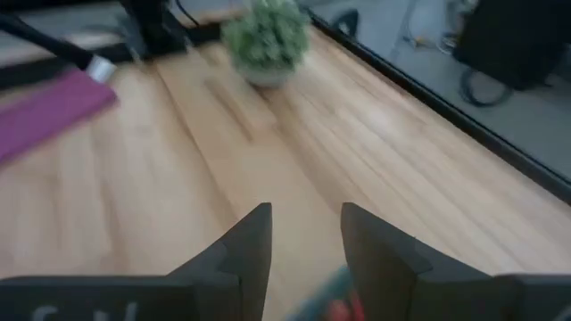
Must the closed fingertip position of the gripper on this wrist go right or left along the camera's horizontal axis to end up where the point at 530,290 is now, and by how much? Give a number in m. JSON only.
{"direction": "right", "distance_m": 0.020}

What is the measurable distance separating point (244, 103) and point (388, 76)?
29.1cm

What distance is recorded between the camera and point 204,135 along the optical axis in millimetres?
455

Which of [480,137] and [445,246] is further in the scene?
[480,137]

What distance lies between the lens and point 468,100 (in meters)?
1.92

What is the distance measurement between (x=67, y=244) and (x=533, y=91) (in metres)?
2.69

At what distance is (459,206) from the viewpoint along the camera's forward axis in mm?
374

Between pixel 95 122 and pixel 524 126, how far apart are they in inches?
88.09

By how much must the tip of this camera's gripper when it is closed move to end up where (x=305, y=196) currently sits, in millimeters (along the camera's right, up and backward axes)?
(18, -26, -272)

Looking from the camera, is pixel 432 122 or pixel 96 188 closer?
pixel 96 188

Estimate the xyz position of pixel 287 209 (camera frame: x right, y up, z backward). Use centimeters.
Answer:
(0.5, -5.9, -36.8)

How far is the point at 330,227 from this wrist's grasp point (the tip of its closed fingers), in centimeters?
25.4

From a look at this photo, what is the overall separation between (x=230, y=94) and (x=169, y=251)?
299 mm

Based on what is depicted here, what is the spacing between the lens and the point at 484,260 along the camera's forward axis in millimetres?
326

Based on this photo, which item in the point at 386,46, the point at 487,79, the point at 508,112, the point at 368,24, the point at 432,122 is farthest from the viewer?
the point at 368,24

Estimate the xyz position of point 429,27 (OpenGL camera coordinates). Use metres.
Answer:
(1.321, 1.226, -2.610)

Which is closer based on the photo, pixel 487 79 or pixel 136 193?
pixel 136 193

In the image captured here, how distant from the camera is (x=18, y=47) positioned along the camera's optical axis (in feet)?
1.97

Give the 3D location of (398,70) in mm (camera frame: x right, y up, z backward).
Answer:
(223, 179, -565)

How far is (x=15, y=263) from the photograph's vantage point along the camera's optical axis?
31.6 centimetres

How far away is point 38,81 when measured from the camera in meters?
0.53

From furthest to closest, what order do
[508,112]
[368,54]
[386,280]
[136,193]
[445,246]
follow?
[508,112], [368,54], [136,193], [445,246], [386,280]

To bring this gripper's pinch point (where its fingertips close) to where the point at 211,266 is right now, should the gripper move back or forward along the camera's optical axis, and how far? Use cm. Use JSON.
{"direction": "back", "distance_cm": 4.8}

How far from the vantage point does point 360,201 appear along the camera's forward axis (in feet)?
1.24

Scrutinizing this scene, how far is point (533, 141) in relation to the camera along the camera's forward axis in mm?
1699

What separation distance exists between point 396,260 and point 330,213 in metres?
0.30

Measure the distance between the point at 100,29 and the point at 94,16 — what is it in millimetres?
90
